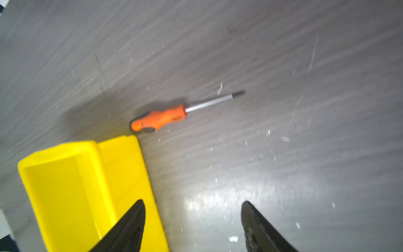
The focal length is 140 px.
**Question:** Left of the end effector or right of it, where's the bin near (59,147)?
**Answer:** left

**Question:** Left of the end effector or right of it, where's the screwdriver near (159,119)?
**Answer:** left

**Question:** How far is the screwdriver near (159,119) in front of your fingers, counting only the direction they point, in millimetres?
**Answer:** 107 mm

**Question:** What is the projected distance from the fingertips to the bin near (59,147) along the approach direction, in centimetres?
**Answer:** 9.6 cm

